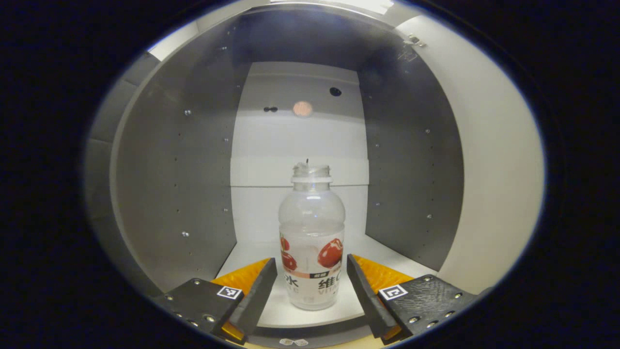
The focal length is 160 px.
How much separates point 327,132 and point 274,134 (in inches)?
5.86

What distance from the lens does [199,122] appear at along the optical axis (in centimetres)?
19.4

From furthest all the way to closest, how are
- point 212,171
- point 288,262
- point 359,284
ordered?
1. point 212,171
2. point 288,262
3. point 359,284

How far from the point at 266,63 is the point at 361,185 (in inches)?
22.26

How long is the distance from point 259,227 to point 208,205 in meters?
0.177

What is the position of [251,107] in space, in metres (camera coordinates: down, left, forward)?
(-0.215, 0.163, 0.379)

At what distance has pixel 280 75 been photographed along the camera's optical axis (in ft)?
1.306

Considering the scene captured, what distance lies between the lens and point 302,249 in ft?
0.442

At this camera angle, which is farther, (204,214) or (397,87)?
(397,87)

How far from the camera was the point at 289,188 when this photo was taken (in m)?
0.400

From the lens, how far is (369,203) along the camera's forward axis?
42.3cm

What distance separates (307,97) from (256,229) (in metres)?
0.454

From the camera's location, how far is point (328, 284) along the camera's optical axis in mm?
137

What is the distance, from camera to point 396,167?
0.314 metres

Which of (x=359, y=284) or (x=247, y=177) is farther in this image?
(x=247, y=177)

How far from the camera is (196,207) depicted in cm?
19.3

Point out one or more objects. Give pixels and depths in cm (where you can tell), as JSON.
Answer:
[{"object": "bottle", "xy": [311, 243], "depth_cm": 13.4}, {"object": "cabinet", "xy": [174, 194]}]

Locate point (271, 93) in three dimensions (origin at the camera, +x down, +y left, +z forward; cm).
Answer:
(-27.3, 11.2, 39.2)
